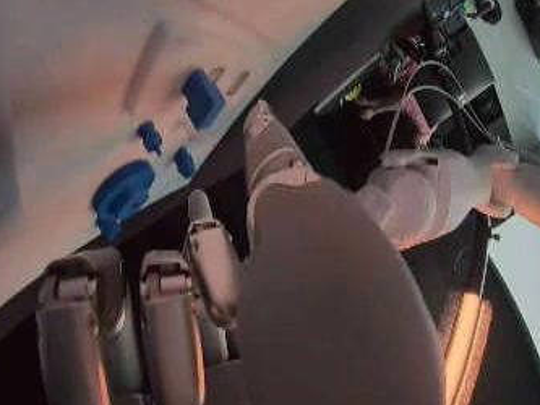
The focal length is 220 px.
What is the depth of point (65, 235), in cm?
14.8
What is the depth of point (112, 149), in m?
0.126
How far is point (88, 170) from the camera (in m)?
0.118
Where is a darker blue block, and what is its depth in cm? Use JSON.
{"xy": [201, 96], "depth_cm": 11.7}
